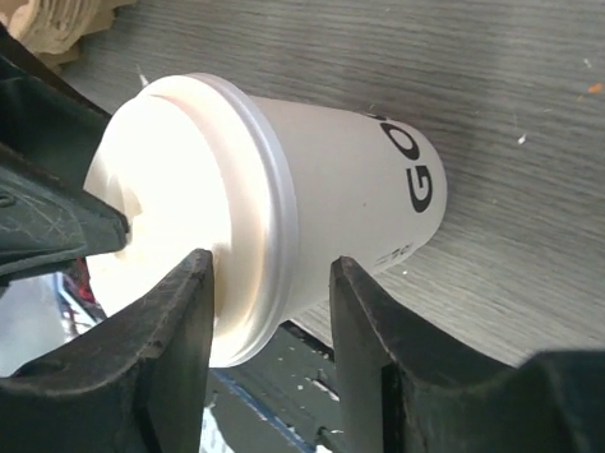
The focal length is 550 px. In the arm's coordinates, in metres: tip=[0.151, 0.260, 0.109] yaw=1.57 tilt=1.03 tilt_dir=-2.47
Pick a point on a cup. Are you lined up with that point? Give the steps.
Cup: pixel (289, 185)
Spot straight below the gripper: (273, 269)
Offset right in the picture ≈ 0.002 m
Offset up in the picture ≈ 0.023 m
Picture right, in the arm's axes = (cos(yaw), sin(yaw)) = (cos(1.57), sin(1.57)) = (0.001, 1.000)
Picture up, in the arm's axes = (-sin(yaw), cos(yaw)) = (-1.000, 0.001)
Move = offset right × picture right + offset up × picture up = 0.002 × (0.001, 1.000) + 0.023 × (-1.000, 0.001) = (-0.023, 0.002) m
Target = tip + move = (0.151, 0.260) + (-0.023, 0.002) = (0.128, 0.262) m
Length of the move = √((-0.023)² + 0.002²) = 0.023 m
Lined up (within 0.02 m)? 0.023 ≥ 0.02, so no
